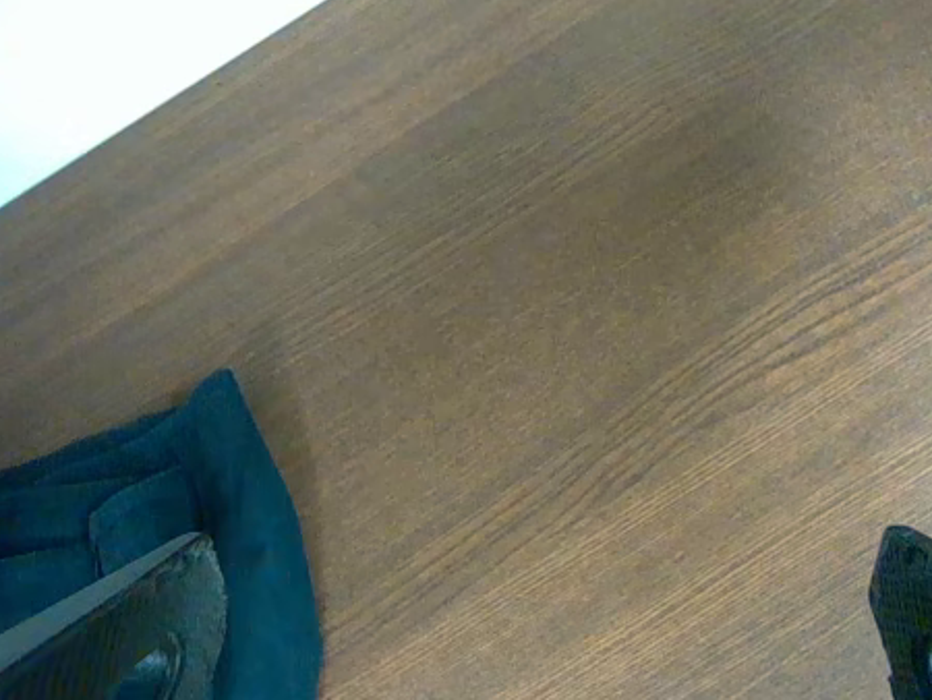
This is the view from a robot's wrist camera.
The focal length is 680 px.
The darker grey-green cloth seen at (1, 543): how far in front of the fingers, along the direction the hand points? 20.7 centimetres
How far does the darker grey-green cloth sit to either side of the jaws? 30.6 centimetres left
